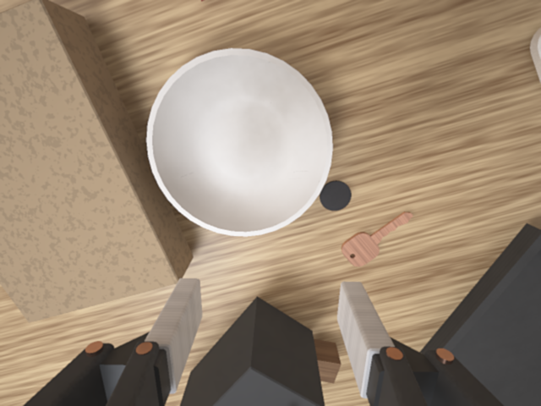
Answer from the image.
Could you estimate how far the tray at 504,326 is from the camera?
Options: 44.4 centimetres | 22.9 centimetres
-> 22.9 centimetres
How far apart, point to point, are the spot at 510,83 and the key at 369,243?
Options: 27.4 centimetres | 6.3 centimetres | 3.0 centimetres | 13.2 centimetres
-> 13.2 centimetres
distance from camera to the coin at 335,195?
Options: 2.6 centimetres | 5.1 centimetres | 9.9 centimetres | 19.5 centimetres
-> 19.5 centimetres
Taking 40 centimetres as the threshold, is the spot at 510,83 beyond it from the camera?
Options: No | Yes
-> No
Tell me how far into the scene the bowl at 239,142 sits, measured from the camera.
Options: 9.6 centimetres | 34.6 centimetres | 5.0 centimetres | 18.2 centimetres
-> 18.2 centimetres
